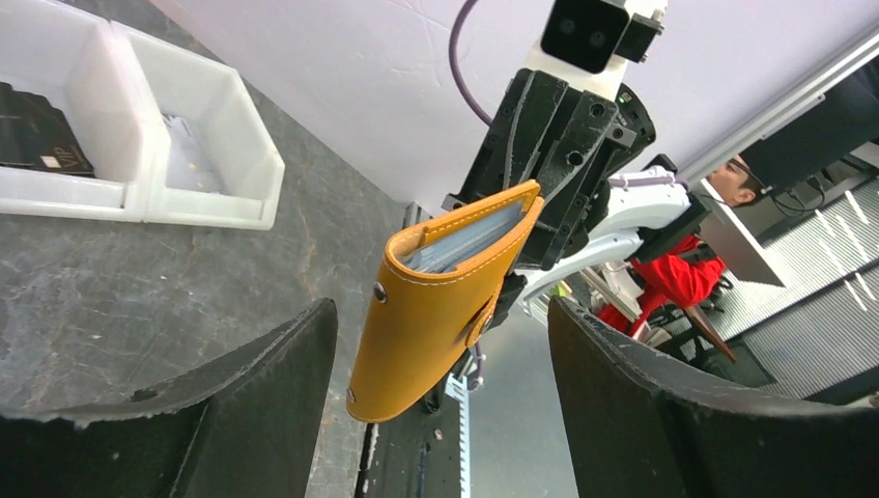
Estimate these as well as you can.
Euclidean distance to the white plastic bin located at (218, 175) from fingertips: 41.8 centimetres
